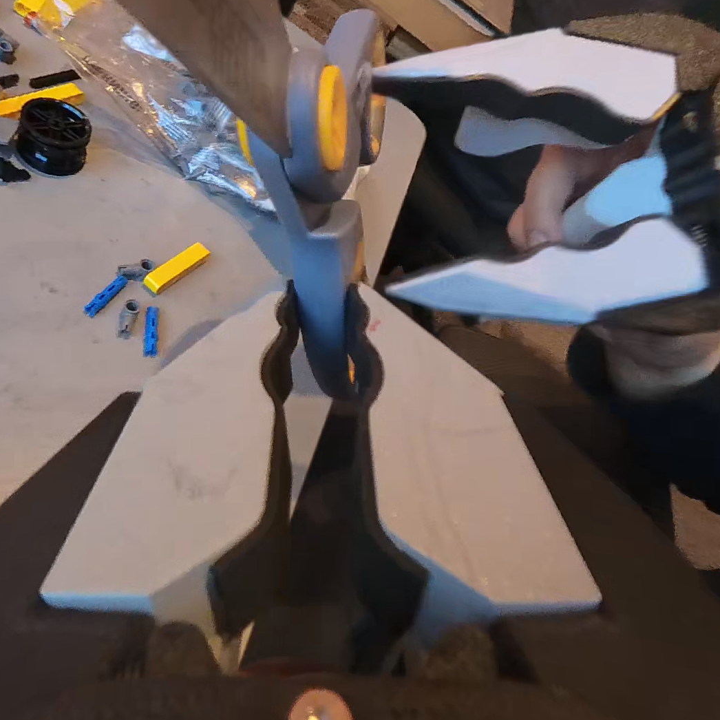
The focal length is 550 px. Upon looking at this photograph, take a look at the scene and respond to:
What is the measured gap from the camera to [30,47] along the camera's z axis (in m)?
0.283

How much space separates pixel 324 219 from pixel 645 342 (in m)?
0.212

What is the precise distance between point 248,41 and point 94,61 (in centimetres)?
29.3

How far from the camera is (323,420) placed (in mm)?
268

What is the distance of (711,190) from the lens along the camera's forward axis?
18.2 cm

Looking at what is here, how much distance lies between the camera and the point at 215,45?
0.068 meters

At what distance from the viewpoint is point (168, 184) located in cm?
28.9

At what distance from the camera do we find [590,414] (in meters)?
0.453

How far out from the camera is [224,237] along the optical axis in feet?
0.960

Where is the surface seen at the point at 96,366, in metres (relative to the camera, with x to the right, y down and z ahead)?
(-0.109, 0.002, 0.220)

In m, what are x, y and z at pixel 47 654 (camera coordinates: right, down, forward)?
(-0.033, 0.031, 0.058)

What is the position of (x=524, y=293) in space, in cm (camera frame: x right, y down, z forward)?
(4.7, -2.0, 16.6)

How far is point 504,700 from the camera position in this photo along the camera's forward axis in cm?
5.4

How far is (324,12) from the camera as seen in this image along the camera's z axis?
82.4cm
